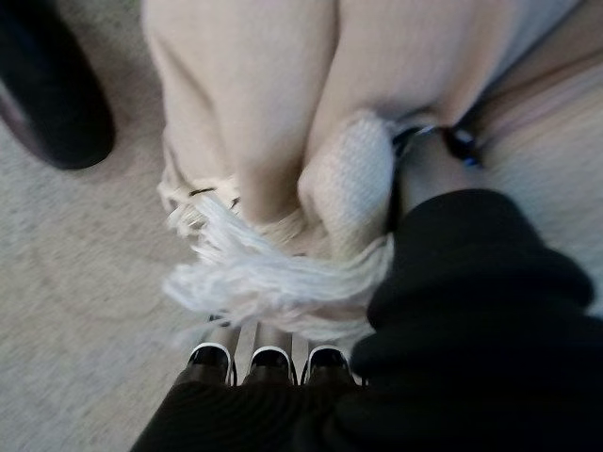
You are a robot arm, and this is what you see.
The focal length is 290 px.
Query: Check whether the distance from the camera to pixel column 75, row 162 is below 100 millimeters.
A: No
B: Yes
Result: A
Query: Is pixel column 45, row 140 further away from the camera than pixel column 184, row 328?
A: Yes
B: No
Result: B
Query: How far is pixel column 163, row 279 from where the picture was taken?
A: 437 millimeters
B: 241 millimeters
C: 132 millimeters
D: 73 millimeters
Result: B
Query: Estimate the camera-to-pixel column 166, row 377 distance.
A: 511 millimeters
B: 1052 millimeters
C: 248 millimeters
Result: C
